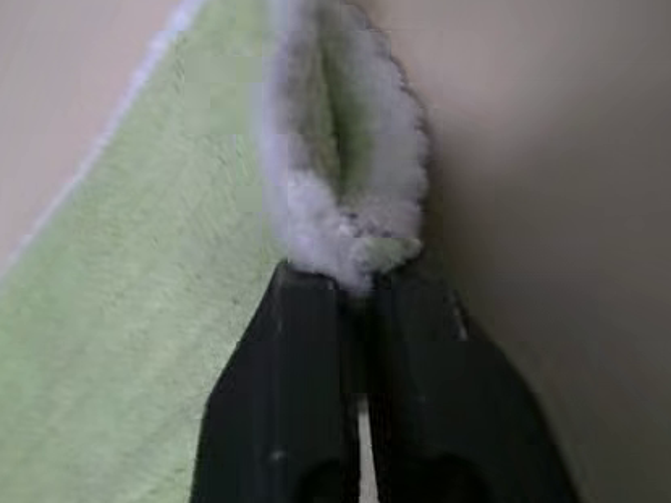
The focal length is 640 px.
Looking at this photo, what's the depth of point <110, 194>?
The depth is 6.2 inches.
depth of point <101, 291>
About 6.2 inches.
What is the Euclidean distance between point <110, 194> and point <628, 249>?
Estimated: 4.7 inches.
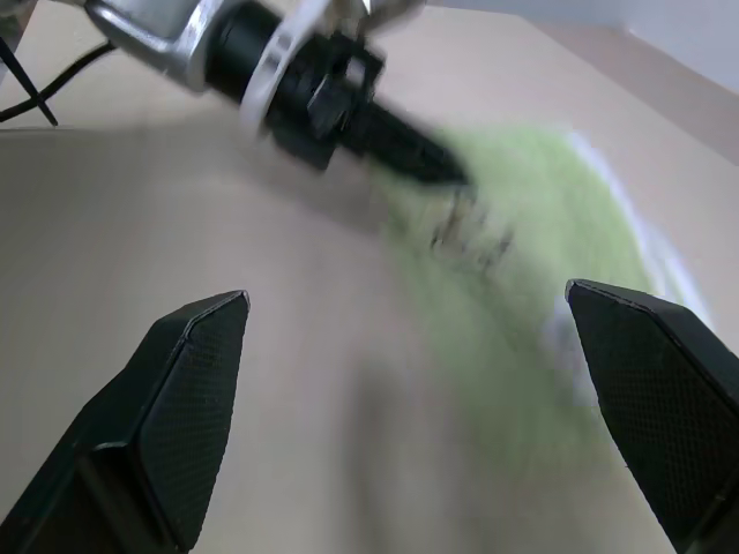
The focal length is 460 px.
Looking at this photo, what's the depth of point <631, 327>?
The depth is 3.1 inches.
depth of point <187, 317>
About 3.0 inches.
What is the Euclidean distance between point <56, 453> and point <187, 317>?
Estimated: 1.1 inches.
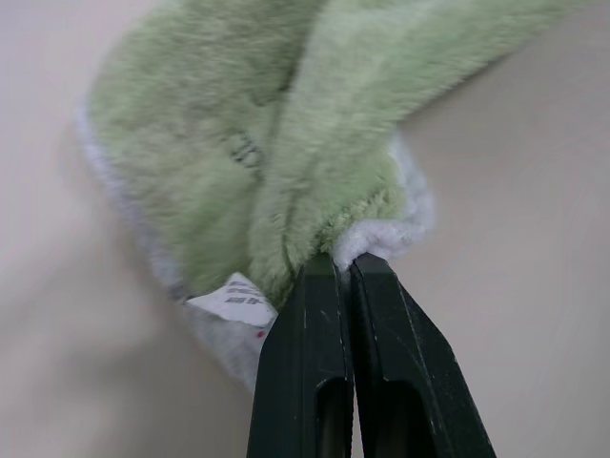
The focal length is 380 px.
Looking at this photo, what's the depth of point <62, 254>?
The depth is 5.1 inches.
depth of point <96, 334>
About 4.6 inches.
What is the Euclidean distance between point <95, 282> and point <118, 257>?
Estimated: 0.4 inches.
